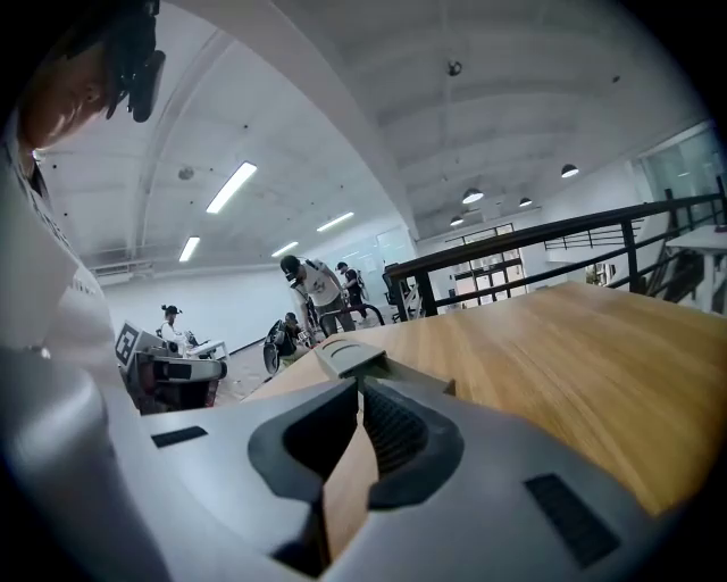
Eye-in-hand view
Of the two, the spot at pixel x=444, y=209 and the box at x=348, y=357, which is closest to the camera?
the box at x=348, y=357
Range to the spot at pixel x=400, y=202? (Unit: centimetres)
281.1 centimetres
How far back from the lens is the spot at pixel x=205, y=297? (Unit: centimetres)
381.1 centimetres
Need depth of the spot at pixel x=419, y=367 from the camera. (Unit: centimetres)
36.9 centimetres
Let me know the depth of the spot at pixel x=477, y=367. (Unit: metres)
0.292 metres
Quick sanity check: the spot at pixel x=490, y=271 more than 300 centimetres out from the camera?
yes
